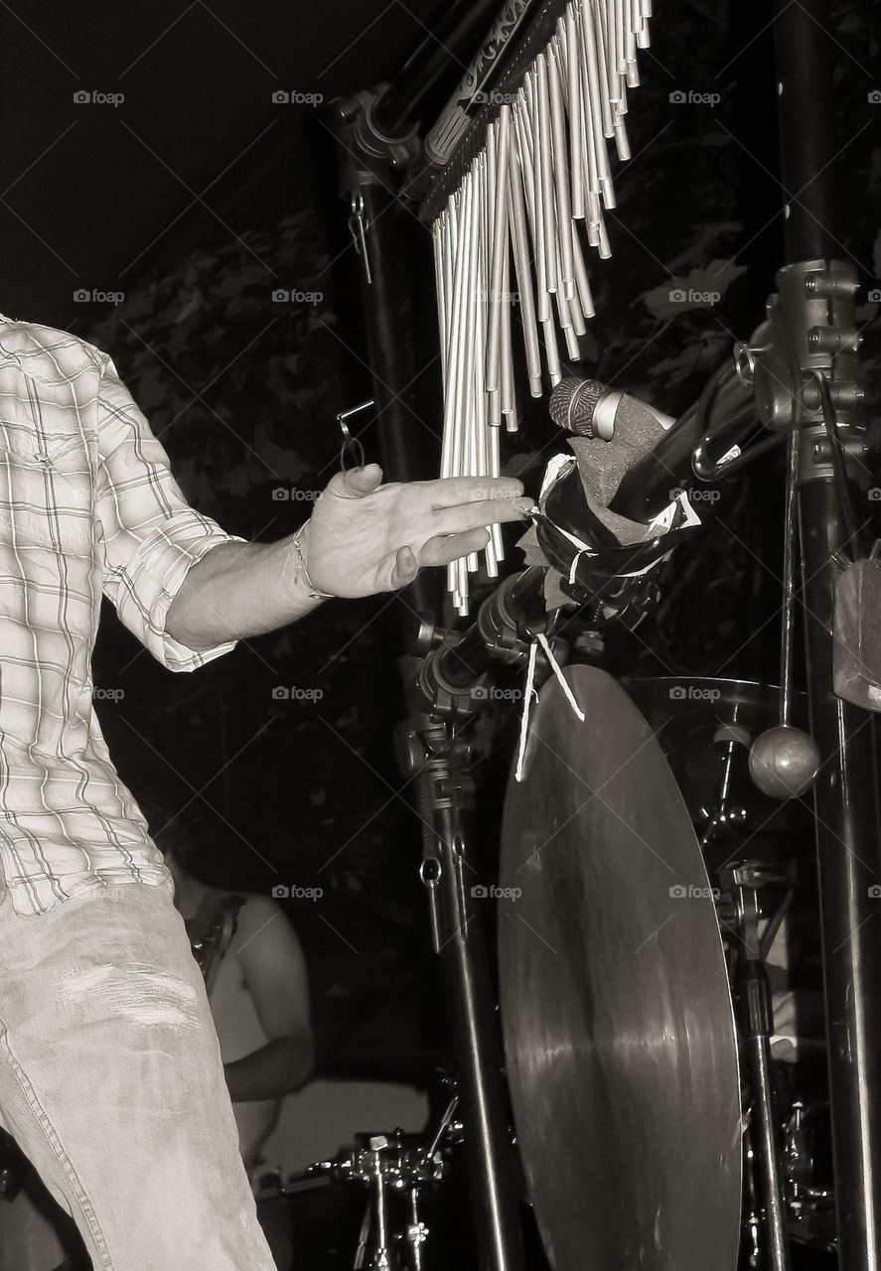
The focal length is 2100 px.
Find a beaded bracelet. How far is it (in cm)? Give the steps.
Pixel: (304, 571)
Endpoints: (296, 531), (318, 599)
Size in pixels = sqrt((318 - 296)^2 + (599 - 531)^2) = 71 px
Real size: about 6.0 cm
Distance from the camera = focal length * real size / size in pixels = 2100 * 6.0 / 71 = 177.5 cm
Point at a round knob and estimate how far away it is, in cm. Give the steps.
Pixel: (784, 762)
Endpoints: (772, 797), (795, 729)
Size in pixels = sqrt((795 - 772)^2 + (797 - 729)^2) = 72 px
Real size: about 6.0 cm
Distance from the camera = focal length * real size / size in pixels = 2100 * 6.0 / 72 = 175.0 cm
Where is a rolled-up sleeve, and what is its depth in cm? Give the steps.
Pixel: (145, 526)
Endpoints: (109, 361), (178, 668)
Size in pixels = sqrt((178 - 109)^2 + (668 - 361)^2) = 315 px
Real size: about 28.9 cm
Distance from the camera = focal length * real size / size in pixels = 2100 * 28.9 / 315 = 192.7 cm
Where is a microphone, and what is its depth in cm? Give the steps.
Pixel: (599, 409)
Endpoints: (550, 402), (672, 420)
Size in pixels = sqrt((672 - 550)^2 + (420 - 402)^2) = 123 px
Real size: about 10.5 cm
Distance from the camera = focal length * real size / size in pixels = 2100 * 10.5 / 123 = 179.3 cm
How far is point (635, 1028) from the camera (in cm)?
210.0
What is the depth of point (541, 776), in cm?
235.9
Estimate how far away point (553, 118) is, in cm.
194.6
